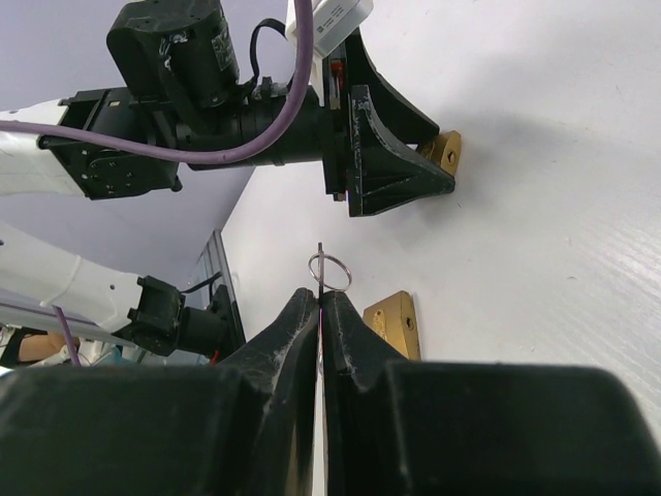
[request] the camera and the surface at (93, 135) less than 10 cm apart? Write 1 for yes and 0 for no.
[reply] 0
